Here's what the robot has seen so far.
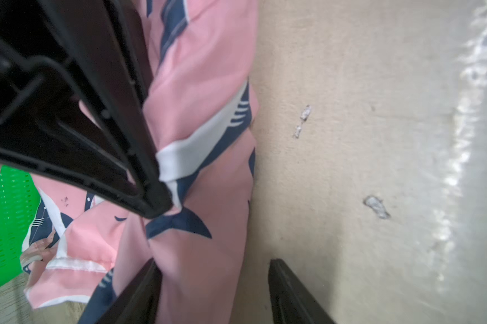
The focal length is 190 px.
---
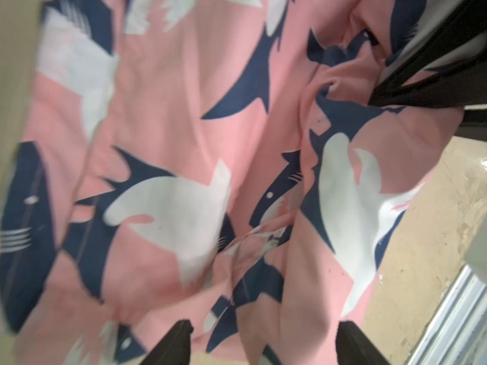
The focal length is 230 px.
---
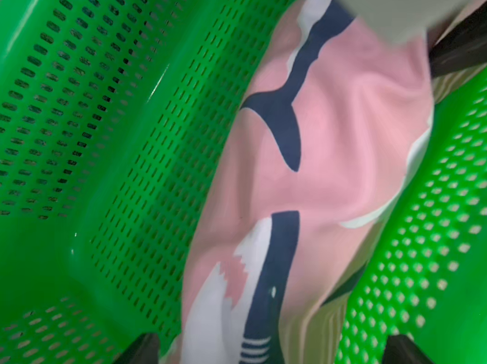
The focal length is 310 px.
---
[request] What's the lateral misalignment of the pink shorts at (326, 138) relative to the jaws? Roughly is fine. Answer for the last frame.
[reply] right by 16 mm
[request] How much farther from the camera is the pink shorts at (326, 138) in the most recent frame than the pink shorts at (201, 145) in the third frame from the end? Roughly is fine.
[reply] 36 mm
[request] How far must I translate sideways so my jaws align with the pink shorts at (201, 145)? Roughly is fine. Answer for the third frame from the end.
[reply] left by 7 mm
